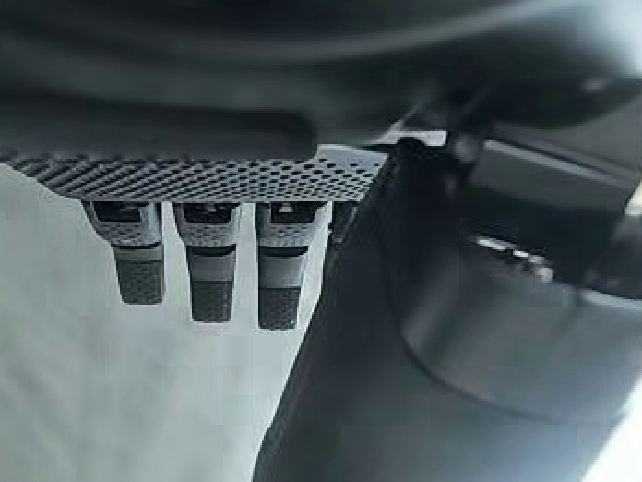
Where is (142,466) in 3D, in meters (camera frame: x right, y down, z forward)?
(-0.357, 0.451, 1.038)

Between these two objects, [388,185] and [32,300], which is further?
[32,300]

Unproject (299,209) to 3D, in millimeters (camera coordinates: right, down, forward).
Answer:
(-6, -7, 140)

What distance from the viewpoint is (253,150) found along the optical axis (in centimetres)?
6.1

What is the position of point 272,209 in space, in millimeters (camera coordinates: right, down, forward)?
(-13, -8, 143)

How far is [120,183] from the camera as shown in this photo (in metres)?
0.100

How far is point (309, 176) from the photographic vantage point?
0.095 meters

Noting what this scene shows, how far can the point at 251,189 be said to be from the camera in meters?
0.102

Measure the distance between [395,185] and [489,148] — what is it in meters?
0.010

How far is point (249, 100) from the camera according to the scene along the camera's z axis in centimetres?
5.5

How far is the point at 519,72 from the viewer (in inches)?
2.17

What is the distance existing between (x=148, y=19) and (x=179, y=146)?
0.59 inches

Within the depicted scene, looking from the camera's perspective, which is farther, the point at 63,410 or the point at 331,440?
the point at 63,410

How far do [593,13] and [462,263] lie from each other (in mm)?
22

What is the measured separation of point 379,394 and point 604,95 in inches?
1.42

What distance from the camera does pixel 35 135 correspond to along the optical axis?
0.188 ft

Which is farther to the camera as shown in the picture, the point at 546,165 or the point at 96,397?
the point at 96,397

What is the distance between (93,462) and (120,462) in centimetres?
7.6

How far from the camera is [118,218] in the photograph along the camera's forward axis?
14.2cm

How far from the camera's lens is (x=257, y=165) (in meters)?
0.087

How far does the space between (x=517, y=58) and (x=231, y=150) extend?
2.8 cm
